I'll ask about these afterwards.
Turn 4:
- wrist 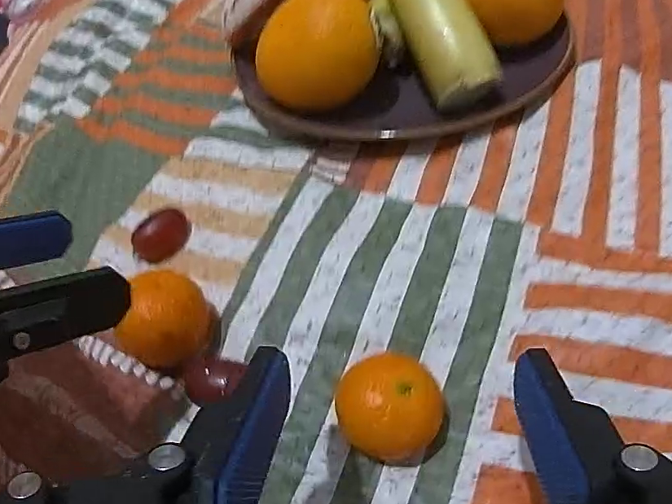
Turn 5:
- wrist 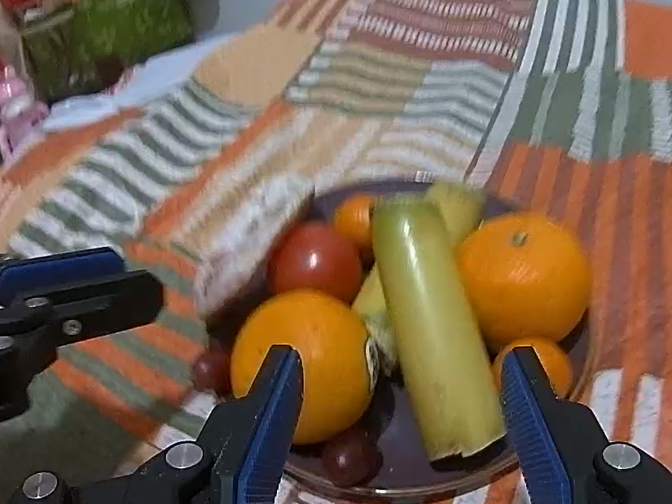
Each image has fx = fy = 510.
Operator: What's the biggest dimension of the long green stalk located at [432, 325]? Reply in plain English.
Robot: It comes to about 109 mm.
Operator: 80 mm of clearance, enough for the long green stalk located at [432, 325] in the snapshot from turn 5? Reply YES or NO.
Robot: YES.
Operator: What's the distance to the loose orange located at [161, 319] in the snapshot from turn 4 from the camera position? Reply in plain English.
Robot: Close to 160 mm.
